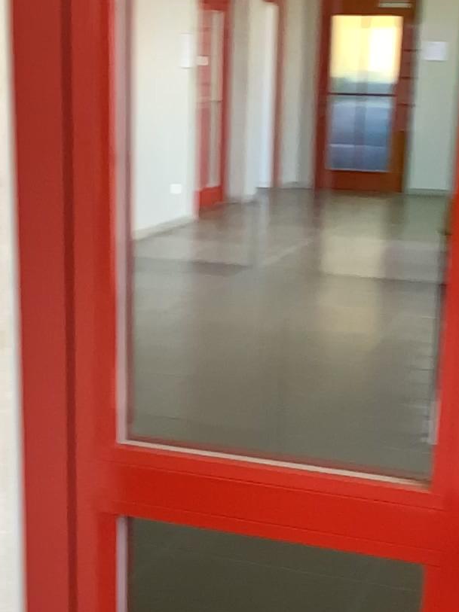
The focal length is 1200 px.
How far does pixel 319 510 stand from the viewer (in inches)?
56.7

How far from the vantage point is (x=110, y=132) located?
1425 mm

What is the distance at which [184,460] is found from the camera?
4.93 ft

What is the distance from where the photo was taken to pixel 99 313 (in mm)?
1470

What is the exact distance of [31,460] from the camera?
153cm

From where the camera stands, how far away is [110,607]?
1.56 m
